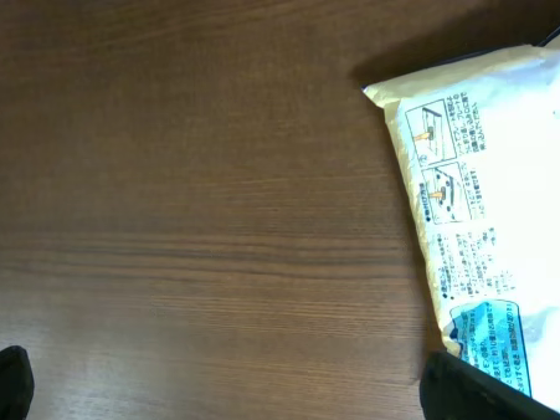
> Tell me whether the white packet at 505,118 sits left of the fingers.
No.
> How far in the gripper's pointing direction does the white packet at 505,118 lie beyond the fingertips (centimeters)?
13.3 cm.
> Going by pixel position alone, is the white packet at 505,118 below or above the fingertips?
Above.
